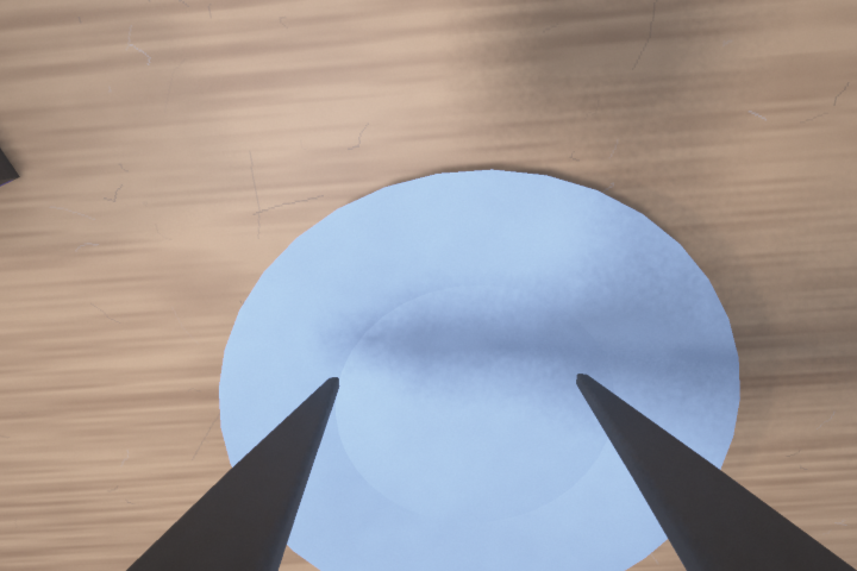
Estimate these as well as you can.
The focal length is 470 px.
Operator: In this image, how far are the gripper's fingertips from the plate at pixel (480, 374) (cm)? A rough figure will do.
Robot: 4
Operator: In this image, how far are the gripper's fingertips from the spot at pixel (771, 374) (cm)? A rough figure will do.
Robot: 15
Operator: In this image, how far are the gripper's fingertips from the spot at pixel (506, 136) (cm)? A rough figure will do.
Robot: 9
